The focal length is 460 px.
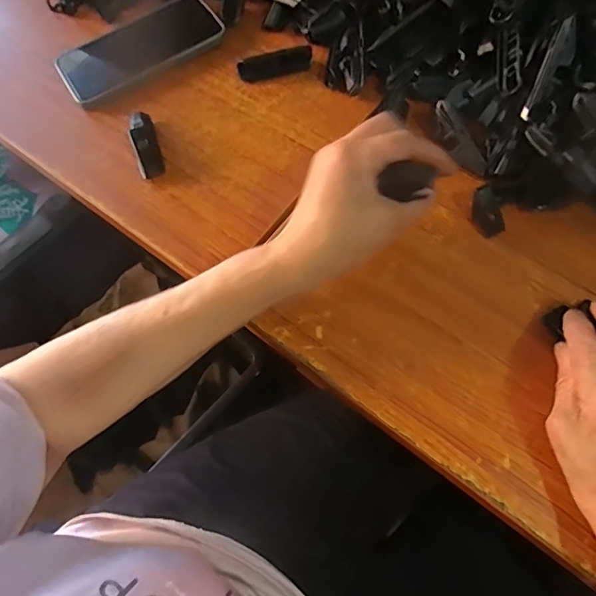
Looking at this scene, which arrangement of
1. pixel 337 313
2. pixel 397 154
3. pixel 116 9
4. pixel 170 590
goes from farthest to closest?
1. pixel 116 9
2. pixel 337 313
3. pixel 397 154
4. pixel 170 590

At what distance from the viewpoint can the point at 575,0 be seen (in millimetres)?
351

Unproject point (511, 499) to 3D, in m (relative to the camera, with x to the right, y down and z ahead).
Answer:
(0.143, 0.135, 0.309)

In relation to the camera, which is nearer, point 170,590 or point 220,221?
point 170,590

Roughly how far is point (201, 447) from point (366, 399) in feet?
0.625

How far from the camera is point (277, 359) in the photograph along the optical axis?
64.8cm

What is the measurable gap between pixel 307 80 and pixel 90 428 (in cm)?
37.0

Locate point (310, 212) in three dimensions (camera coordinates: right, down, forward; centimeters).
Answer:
(0.9, -5.7, 30.6)

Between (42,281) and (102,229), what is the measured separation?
129 millimetres

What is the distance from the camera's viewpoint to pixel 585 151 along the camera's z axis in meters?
0.346

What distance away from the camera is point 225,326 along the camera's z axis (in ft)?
1.037

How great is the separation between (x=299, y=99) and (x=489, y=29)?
6.93 inches

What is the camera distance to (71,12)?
20.47 inches

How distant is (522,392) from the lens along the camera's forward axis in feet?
1.096

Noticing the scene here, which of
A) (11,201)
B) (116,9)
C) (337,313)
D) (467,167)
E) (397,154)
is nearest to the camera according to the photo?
(397,154)

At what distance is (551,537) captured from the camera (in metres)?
0.300

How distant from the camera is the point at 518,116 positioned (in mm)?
382

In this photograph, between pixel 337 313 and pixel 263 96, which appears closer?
pixel 337 313

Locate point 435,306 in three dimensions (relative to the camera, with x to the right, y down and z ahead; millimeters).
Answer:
(108, 7, 363)

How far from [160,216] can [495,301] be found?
0.289 m

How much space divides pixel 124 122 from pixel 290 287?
26.0cm

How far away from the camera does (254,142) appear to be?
0.432 m

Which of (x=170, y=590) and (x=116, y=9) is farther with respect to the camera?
(x=116, y=9)
